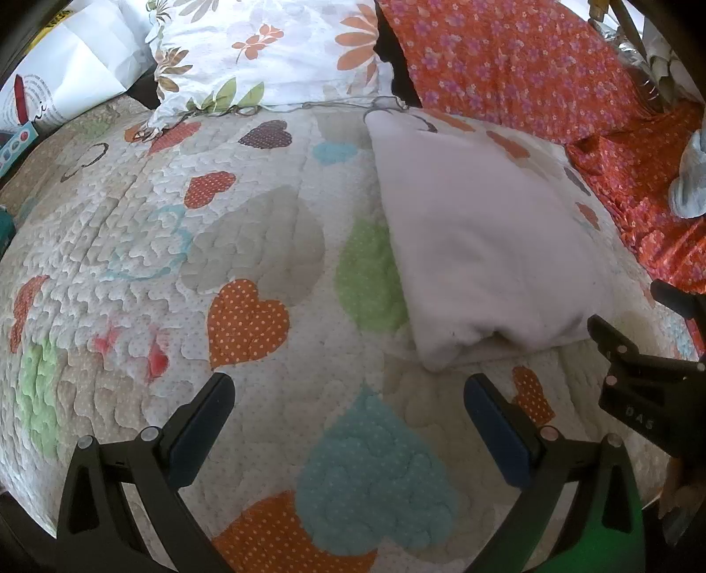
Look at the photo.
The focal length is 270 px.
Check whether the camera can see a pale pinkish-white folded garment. yes
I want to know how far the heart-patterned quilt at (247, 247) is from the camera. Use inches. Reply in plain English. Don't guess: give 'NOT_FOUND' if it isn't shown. Looking through the camera, the heart-patterned quilt at (247, 247) is about 7.5in away.
